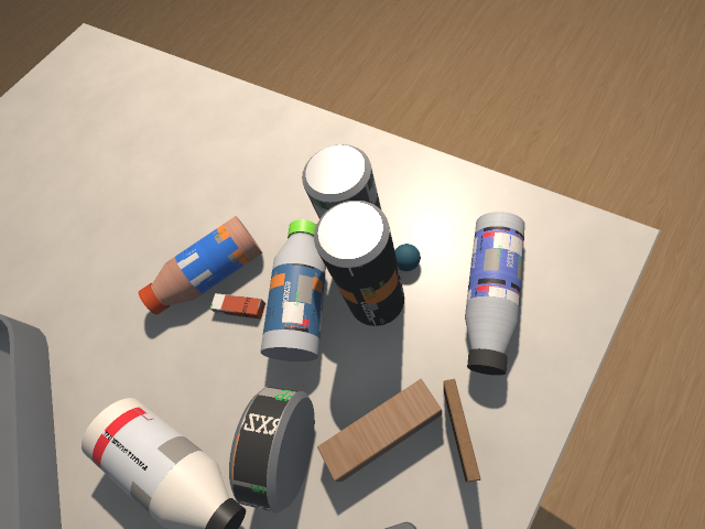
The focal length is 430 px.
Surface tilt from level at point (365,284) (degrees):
90
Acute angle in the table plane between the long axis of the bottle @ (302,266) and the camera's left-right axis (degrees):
87
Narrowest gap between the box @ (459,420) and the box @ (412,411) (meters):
0.005
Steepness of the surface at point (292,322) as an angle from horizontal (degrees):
18
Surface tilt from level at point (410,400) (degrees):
0
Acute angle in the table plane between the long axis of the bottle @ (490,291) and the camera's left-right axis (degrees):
77
